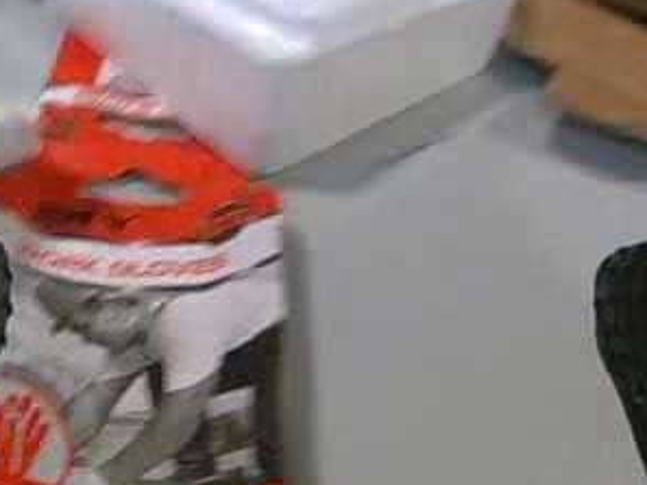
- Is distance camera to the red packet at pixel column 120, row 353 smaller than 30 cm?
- yes
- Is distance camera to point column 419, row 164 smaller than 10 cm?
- no
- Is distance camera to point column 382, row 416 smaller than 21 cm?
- yes
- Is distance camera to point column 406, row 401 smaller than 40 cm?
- yes
